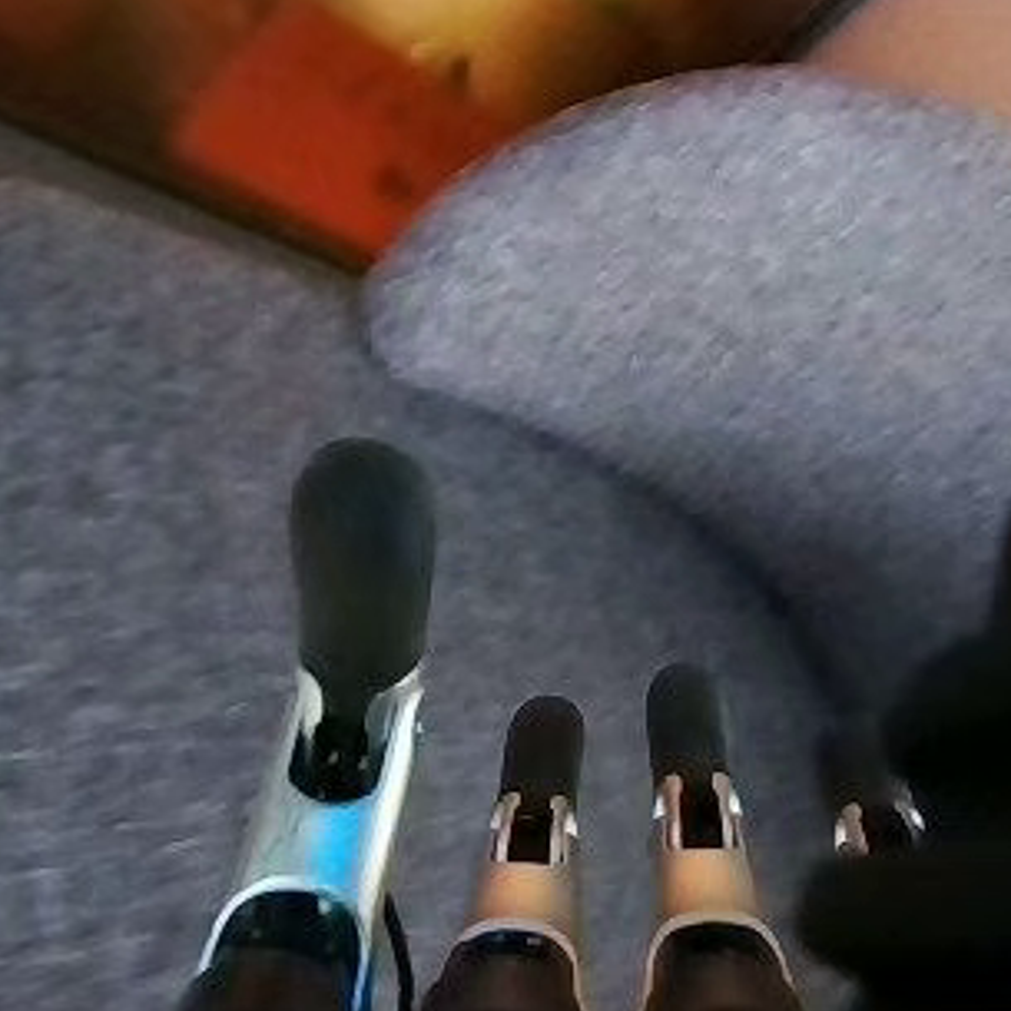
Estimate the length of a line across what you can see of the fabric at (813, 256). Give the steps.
Real size ≈ 27.2 cm
Endpoints: (650, 481), (925, 103)
Apparent size = sqrt((925 - 650)^2 + (481 - 103)^2) = 467 px
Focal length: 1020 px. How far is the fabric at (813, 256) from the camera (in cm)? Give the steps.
Depth = focal length * real size / apparent size = 1020 * 27.2 / 467 = 59.4 cm
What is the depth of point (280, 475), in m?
0.434
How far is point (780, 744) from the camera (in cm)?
61.7
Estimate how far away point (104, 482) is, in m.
0.376
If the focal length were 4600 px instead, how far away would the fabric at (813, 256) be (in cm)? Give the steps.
Depth = focal length * real size / apparent size = 4600 * 27.2 / 467 = 267.9 cm
